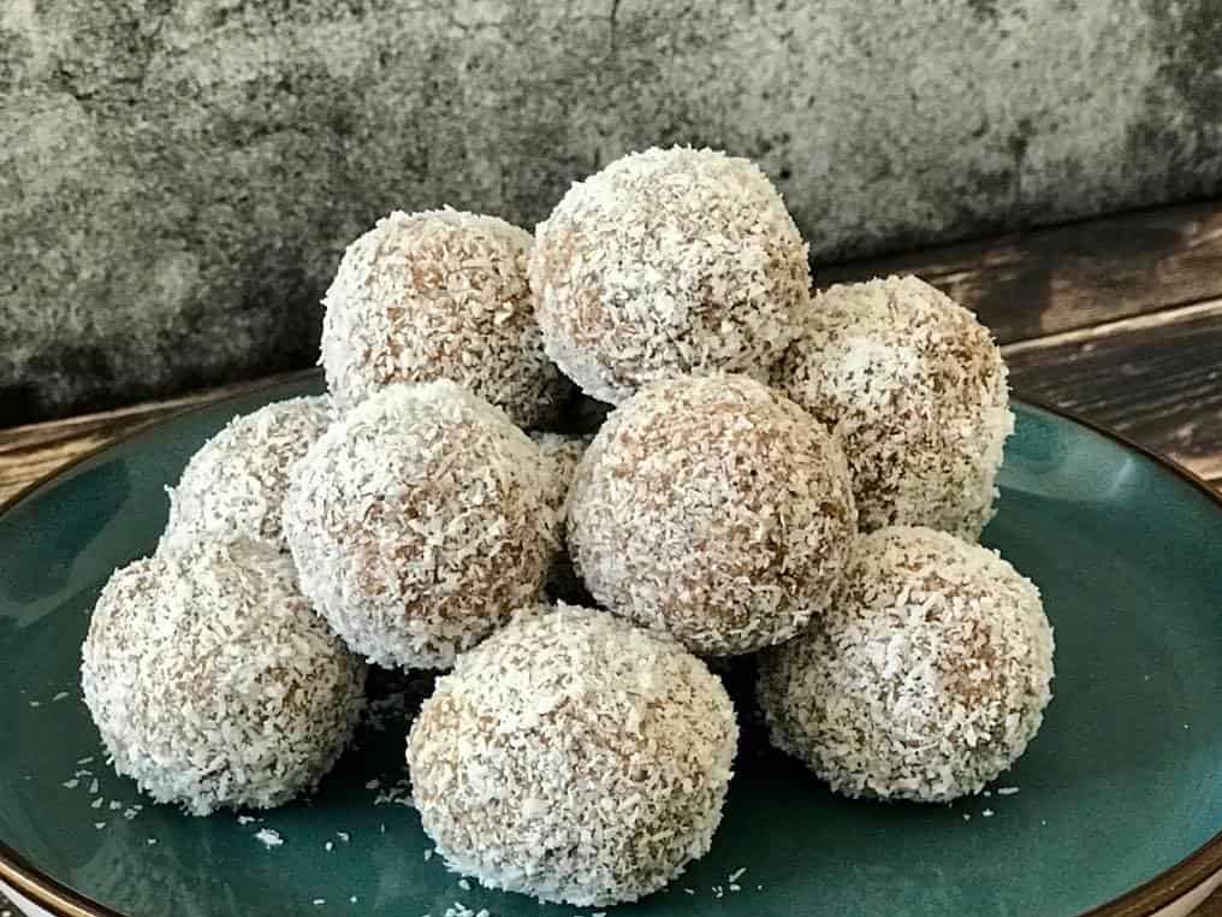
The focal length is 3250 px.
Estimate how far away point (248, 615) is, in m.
0.407
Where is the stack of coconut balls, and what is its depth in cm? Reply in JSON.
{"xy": [626, 521], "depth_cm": 39.9}
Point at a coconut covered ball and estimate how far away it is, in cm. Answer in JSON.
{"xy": [573, 758], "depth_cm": 38.2}
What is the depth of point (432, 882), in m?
0.395
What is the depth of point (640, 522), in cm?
39.7
